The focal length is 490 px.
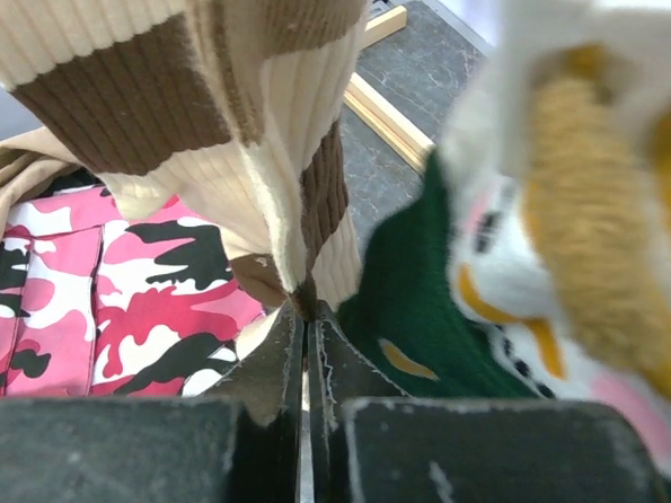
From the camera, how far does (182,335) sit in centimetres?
38.9

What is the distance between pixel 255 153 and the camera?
0.293ft

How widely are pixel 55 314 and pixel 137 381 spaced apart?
0.341 feet

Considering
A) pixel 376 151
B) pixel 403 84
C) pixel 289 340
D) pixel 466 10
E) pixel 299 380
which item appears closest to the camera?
pixel 299 380

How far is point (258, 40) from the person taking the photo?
79mm

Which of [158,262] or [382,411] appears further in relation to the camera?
[158,262]

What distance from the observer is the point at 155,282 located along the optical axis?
0.413 metres

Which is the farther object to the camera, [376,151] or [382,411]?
[376,151]

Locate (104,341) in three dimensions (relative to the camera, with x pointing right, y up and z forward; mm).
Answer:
(-192, -74, 393)

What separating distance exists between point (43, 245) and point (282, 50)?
0.434 meters

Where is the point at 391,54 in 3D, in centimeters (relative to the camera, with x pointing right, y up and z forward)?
(6.8, 23.9, 59.7)

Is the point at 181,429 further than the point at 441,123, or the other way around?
the point at 441,123

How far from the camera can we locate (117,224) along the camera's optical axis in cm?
43.6

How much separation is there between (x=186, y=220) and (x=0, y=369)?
19.2 centimetres

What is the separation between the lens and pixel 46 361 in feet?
1.260

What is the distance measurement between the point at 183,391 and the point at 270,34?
345mm

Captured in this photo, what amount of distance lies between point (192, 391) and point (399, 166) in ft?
0.985

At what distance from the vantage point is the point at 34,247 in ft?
1.418

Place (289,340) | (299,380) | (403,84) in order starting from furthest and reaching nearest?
(403,84), (289,340), (299,380)

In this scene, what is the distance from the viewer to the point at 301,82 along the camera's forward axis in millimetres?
96

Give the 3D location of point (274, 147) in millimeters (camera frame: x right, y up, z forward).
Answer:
(-12, 20, 91)

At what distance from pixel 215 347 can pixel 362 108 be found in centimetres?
30.1

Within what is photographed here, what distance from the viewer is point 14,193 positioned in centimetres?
43.7
